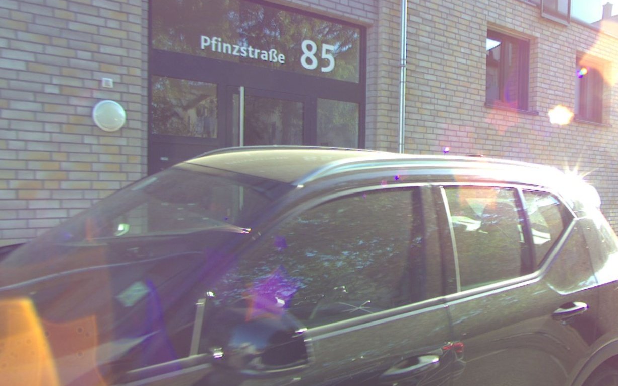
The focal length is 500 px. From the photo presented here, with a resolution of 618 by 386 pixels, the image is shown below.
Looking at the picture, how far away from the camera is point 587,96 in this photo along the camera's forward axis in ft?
31.8

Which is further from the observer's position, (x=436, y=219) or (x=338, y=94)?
(x=338, y=94)

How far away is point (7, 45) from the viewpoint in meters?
4.32

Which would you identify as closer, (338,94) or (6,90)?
(6,90)

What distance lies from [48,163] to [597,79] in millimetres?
10077

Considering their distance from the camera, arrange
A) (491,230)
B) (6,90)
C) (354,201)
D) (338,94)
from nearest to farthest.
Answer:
(354,201) < (491,230) < (6,90) < (338,94)

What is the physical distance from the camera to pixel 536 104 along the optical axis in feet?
27.8

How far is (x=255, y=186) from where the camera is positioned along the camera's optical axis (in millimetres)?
1693

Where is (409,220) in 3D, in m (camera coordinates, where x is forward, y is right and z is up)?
(3.13, 0.64, -0.17)

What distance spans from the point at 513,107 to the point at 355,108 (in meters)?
2.88

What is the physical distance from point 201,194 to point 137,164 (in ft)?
11.2

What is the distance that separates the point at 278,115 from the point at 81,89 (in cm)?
493

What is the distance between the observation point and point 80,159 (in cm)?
463

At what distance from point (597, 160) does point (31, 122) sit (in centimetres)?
954

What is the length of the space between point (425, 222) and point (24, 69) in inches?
142

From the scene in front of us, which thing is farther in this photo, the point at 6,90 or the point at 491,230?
the point at 6,90

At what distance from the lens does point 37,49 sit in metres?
4.45

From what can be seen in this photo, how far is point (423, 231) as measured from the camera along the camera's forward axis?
2.93 m

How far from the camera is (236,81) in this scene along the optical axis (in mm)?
5668

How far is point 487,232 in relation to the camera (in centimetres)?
250

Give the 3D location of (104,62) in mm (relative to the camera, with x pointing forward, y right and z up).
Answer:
(4725, -1861, 1148)

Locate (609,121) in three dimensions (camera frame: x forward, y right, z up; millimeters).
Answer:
(9679, 6018, 1377)

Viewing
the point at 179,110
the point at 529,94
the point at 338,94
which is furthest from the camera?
the point at 529,94
